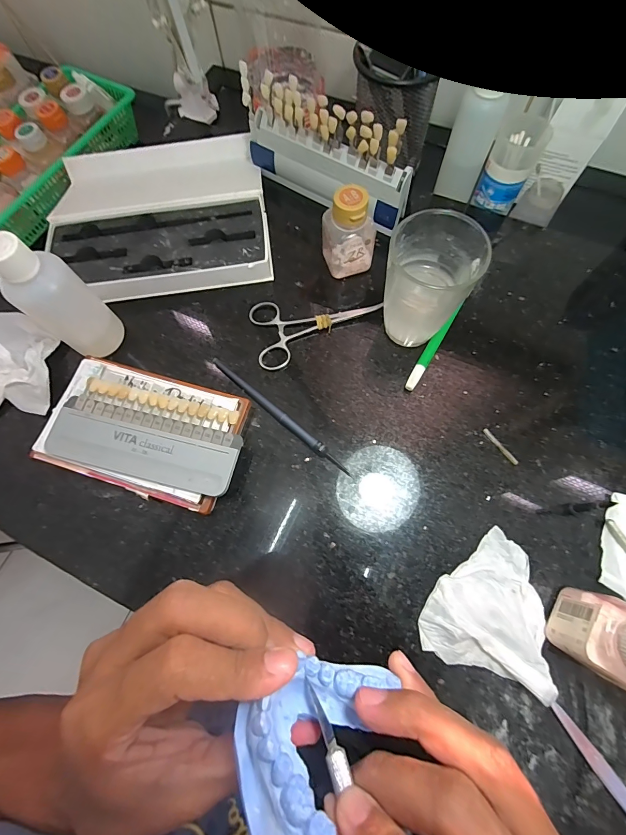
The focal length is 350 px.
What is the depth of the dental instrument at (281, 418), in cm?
29.7
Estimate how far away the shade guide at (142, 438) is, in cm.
27.2
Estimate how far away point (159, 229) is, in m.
0.345
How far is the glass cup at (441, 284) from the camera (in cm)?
28.2
